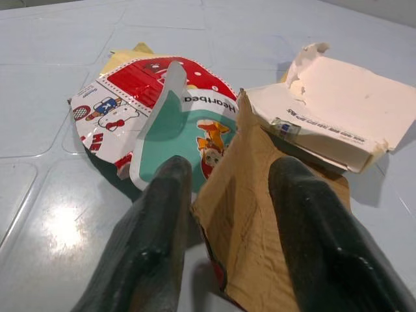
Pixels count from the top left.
depth at the teal wrapper @ (188,133): 151 mm
nearest to cam (pixel (227,284)|pixel (55,97)): pixel (227,284)
distance camera to pixel (292,155): 184 mm
closest between pixel (367,200) and pixel (395,26): pixel (367,200)
pixel (252,285) distance to camera: 117 mm
pixel (118,76) depth (from camera): 196 mm
Euclidean pixel (292,155)–the teal wrapper @ (188,133): 79 mm
